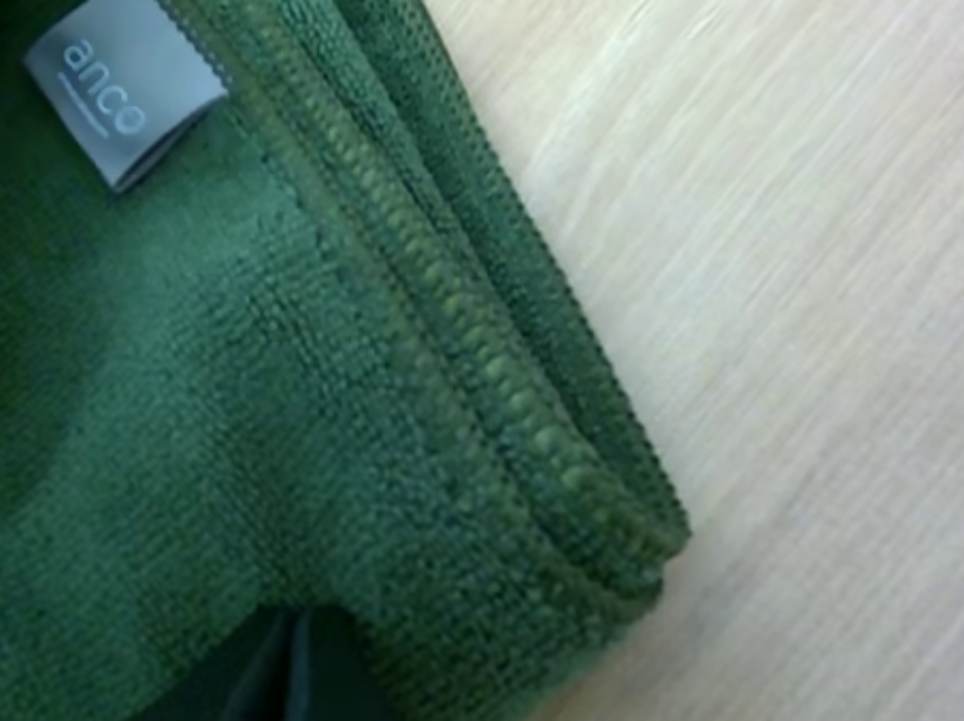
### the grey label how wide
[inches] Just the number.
1.0

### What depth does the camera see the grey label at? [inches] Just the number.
5.2

